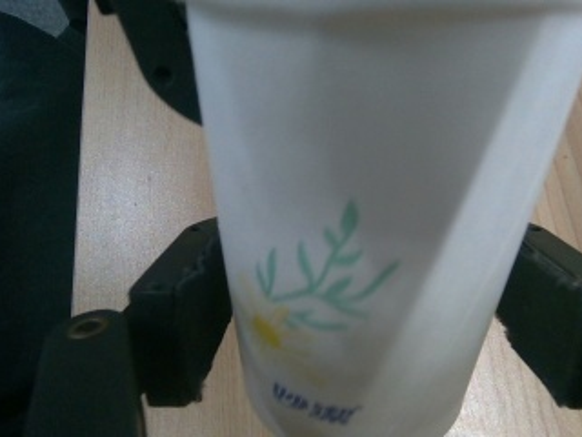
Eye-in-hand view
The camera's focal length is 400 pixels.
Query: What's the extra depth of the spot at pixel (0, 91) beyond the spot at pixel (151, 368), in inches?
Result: Roughly 6.2 inches.
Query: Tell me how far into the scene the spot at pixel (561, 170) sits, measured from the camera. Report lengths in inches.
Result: Roughly 6.3 inches.
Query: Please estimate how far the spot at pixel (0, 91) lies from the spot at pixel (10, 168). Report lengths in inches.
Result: Roughly 1.8 inches.
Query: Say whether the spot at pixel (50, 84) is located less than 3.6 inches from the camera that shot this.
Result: No.
